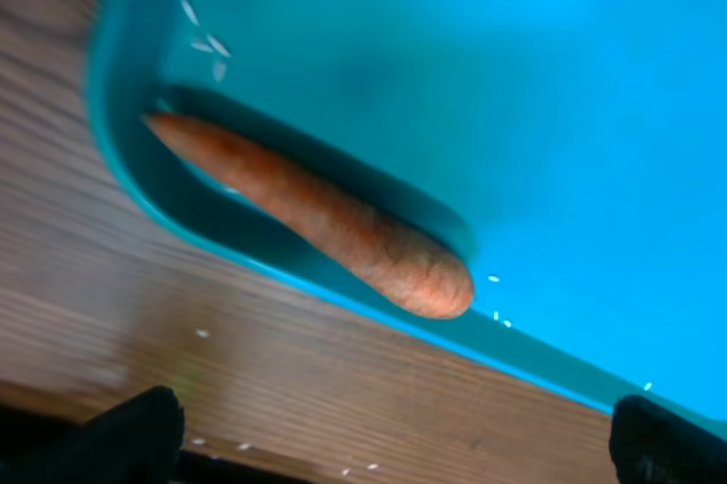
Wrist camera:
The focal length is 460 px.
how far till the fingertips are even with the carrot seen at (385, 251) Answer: 7.3 centimeters
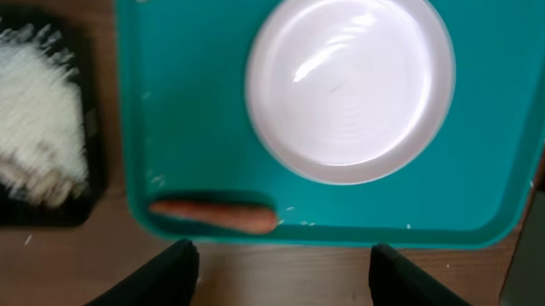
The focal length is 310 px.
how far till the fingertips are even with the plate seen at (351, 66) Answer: 21.9 centimeters
